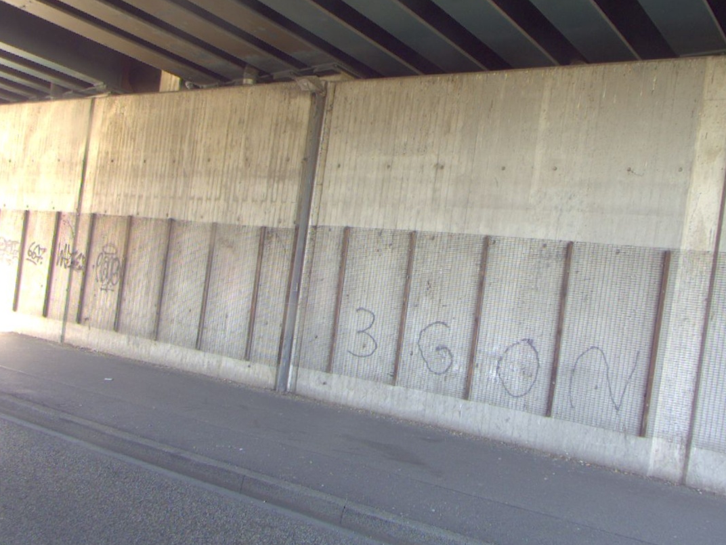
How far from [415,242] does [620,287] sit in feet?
8.82

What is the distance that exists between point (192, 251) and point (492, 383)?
5619 mm

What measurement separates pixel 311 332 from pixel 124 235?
15.0 ft

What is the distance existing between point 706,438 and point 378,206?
16.2 feet

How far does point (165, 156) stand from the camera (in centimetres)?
1175

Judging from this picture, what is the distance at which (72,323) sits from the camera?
12755 mm

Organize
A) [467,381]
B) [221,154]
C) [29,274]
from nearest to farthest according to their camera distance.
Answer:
[467,381] < [221,154] < [29,274]

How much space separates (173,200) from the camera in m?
11.6

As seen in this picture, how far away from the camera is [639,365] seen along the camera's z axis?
7.33 meters

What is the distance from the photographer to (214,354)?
35.1 feet

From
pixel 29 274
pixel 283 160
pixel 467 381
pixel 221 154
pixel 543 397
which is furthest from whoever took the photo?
pixel 29 274

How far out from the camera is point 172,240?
1148 cm

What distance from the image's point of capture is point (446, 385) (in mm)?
8492

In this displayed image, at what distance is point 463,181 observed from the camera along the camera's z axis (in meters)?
8.75

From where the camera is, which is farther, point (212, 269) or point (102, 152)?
point (102, 152)

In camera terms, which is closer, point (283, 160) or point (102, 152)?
point (283, 160)

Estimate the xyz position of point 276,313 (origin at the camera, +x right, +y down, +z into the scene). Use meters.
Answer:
(-1.30, 0.60, 10.09)

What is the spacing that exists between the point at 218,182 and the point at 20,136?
19.3ft

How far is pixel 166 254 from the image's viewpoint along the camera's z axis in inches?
452

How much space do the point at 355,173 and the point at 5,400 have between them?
17.1 ft

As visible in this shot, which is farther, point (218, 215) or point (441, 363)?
point (218, 215)

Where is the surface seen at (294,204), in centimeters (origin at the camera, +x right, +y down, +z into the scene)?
(-103, -97, 1016)

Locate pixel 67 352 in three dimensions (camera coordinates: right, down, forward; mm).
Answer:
(-5259, 1371, 11903)
